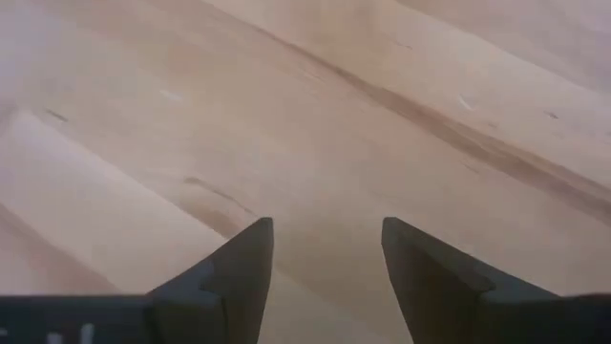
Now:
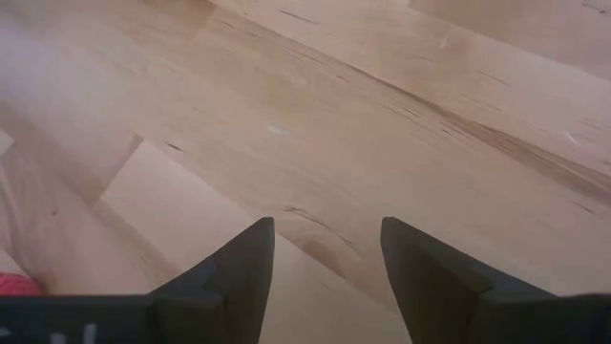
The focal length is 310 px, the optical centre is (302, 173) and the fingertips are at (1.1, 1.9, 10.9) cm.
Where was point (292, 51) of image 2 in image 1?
[191, 7]
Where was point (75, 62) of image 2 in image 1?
out of view
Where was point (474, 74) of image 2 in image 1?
[379, 37]
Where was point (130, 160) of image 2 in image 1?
[5, 131]
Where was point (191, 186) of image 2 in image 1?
[79, 161]
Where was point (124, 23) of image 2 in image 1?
out of view
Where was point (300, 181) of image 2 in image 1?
[201, 150]
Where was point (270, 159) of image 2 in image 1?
[168, 128]
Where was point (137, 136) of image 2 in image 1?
[11, 104]
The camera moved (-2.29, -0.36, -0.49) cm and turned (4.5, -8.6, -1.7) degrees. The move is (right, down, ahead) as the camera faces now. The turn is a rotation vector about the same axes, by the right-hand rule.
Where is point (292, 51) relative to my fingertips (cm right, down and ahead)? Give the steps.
Same point in image 1: (191, 7)
Lens distortion: small
Without the rotation = (191, 7) rotated by (-4.5, 8.6, 1.7) degrees = (248, 41)
Disparity in x = 248 - 292 = -44 px
Pixels from centre = 248 - 302 = -54 px
Depth = (focal length * move right - pixels from centre * move ahead) / disparity = (310 * (-2.29) - (-54) * (-0.49)) / (-44) = (-709.9 - 26.46) / (-44) = -736.36 / (-44) = 16.7 cm
Right of the camera = (x - centre x) * depth / focal length = (292 - 302) * 16.7 / 310 = -0.5 cm
Down from the camera = (y - centre y) * depth / focal length = (51 - 173) * 16.7 / 310 = -6.6 cm
From the fingertips = (right, down, depth) - fingertips = (-0.5, -6.6, 16.7) - (1.1, 1.9, 10.9) = (-1.6, -8.5, 5.8) cm
Between the fingers? no
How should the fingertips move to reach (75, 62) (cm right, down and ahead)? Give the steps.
Same point in image 1: out of view, so can't triangulate
Depth by eye: about 20.2 cm
Right of the camera: about -15.0 cm
Down from the camera: about -7.3 cm
From the fingertips = (right, down, depth) - fingertips = (-15.0, -7.3, 20.2) - (1.1, 1.9, 10.9) = (-16.1, -9.2, 9.3) cm
Between the fingers? no
